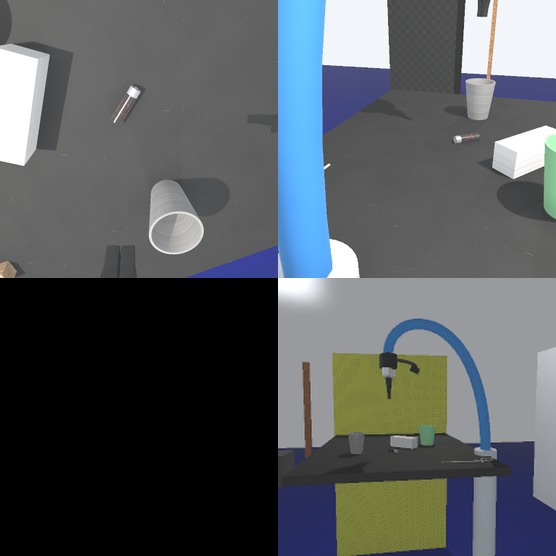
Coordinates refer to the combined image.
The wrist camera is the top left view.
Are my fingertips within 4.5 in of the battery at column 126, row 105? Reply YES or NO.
NO
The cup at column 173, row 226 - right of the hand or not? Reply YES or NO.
YES
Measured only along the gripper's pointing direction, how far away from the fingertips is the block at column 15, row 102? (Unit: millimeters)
173 mm
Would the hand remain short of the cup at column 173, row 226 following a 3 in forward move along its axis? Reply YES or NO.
YES
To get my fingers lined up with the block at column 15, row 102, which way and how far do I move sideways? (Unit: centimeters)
Left 12.2 cm
